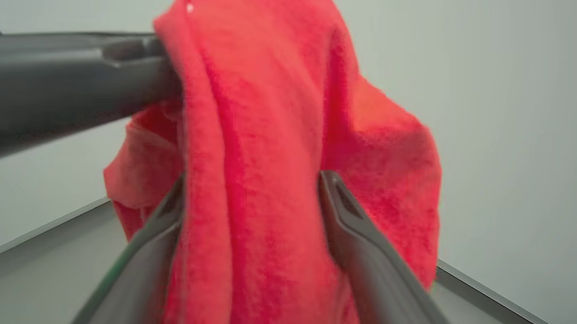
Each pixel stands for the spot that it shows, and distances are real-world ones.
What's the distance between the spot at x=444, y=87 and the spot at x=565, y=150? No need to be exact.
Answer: 221 millimetres.
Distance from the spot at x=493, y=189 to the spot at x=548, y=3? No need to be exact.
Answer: 323 millimetres.
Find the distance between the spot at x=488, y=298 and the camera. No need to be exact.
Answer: 767 millimetres.
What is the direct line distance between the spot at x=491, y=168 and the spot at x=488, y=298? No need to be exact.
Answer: 370 millimetres.
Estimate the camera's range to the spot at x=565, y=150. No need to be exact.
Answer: 542 millimetres.
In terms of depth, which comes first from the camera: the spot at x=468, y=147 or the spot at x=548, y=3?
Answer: The spot at x=548, y=3.
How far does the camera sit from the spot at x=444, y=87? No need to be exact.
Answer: 615 millimetres.
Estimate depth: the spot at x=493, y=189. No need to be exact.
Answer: 627 millimetres.
